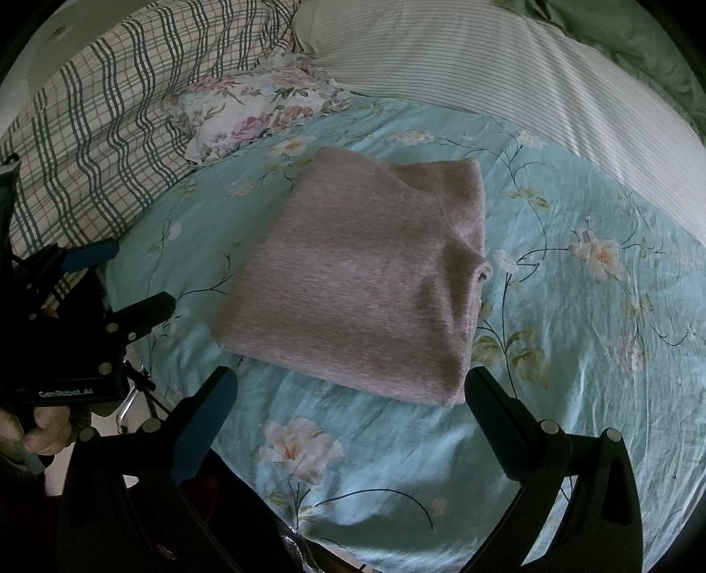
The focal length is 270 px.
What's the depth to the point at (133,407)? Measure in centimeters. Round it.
83 centimeters.
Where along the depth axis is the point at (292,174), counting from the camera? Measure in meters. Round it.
0.42 meters.
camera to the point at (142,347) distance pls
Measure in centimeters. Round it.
26 centimeters.
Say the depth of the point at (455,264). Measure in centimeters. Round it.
21 centimeters.
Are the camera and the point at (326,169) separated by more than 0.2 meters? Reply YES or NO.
YES.
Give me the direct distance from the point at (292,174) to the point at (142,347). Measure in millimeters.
347 millimeters.
